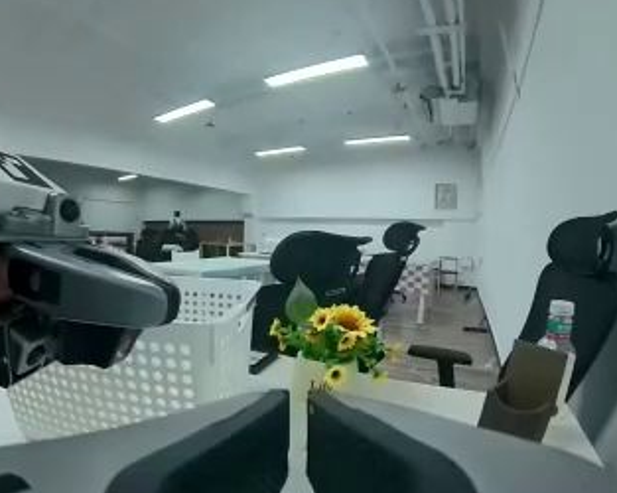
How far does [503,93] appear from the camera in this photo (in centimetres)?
234.0

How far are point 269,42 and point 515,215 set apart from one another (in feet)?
11.981

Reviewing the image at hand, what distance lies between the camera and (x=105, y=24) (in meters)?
2.815

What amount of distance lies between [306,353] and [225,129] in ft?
22.536

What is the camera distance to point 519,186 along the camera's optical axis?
2.035 meters

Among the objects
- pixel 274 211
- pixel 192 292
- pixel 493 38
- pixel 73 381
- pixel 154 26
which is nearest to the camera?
pixel 73 381

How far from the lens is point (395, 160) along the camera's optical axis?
228.87 inches

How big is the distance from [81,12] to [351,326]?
456.0 cm

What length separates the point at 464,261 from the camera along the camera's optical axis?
18.583 ft

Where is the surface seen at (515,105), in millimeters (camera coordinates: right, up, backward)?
(1597, 1076, -1915)

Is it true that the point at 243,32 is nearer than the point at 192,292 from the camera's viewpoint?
No

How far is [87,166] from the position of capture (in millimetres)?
4172

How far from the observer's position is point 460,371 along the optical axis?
234.2cm

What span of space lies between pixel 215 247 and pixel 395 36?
5.049 metres

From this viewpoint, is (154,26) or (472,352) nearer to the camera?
(472,352)

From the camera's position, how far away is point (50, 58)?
122.59 inches

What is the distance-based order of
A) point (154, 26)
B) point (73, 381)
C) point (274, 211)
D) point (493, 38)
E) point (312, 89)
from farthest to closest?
point (274, 211)
point (312, 89)
point (154, 26)
point (493, 38)
point (73, 381)

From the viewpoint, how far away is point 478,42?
9.425ft

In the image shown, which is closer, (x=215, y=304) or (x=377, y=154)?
(x=215, y=304)

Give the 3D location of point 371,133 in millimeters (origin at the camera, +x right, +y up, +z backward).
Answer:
(1291, 2300, -5781)

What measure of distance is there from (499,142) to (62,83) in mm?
6381

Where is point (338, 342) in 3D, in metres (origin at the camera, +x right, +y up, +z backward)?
(0.050, -0.159, -0.482)

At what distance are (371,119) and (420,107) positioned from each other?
1321mm
